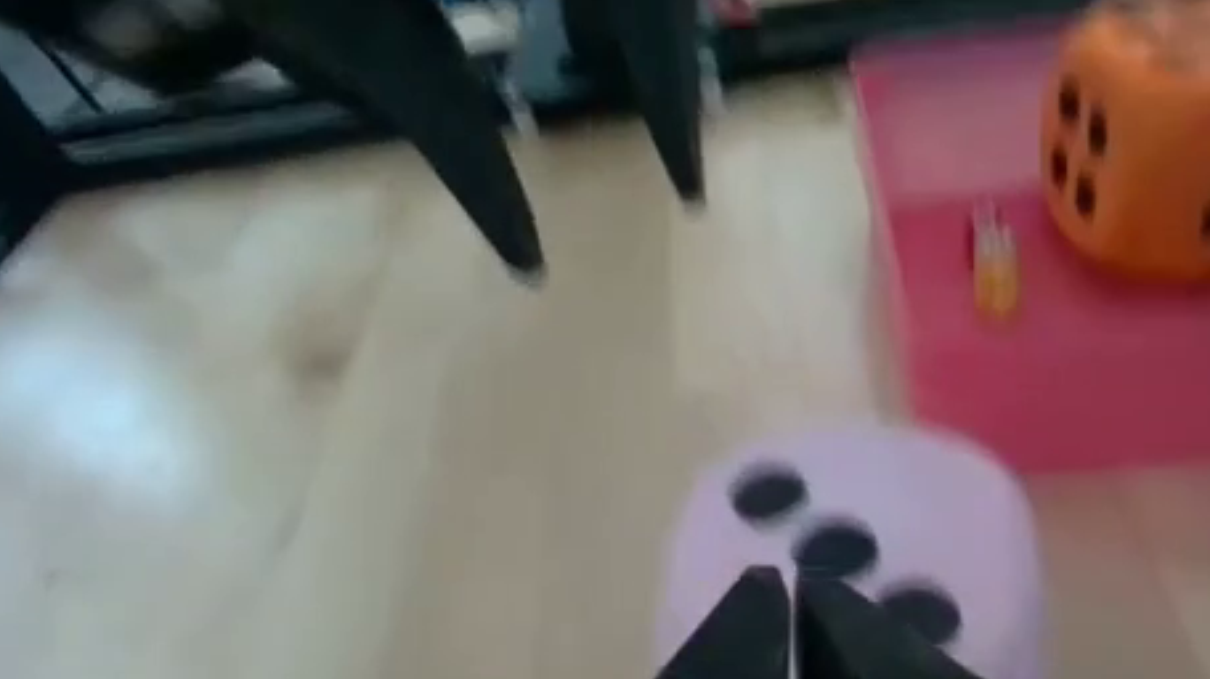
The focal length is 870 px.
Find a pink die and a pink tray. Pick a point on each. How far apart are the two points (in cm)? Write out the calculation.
Pink die: pixel (874, 502), depth ≈ 18.1 cm
Pink tray: pixel (1129, 375), depth ≈ 24.1 cm
Offset across the image ≈ 8.9 cm
Depth offset = 24.1 − 18.1 = 6.0 cm
Total distance = √(offset across the image² + depth offset²) = √(8.9² + 6.0²) = 10.7 cm
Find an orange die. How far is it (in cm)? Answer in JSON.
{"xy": [1200, 102], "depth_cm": 27.3}
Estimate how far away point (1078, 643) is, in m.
0.239
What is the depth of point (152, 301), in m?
0.425
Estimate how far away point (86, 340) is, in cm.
41.0
